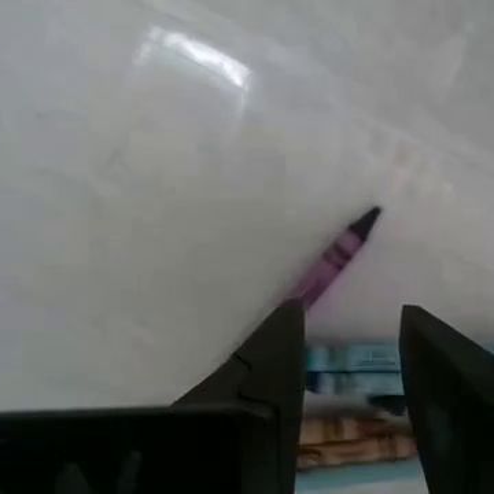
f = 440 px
[request] How should the TCP move, along its own three axes, to reach the purple crayon seen at (342, 250)?
[reply] left by 0.0 inches / up by 0.1 inches / forward by 1.9 inches
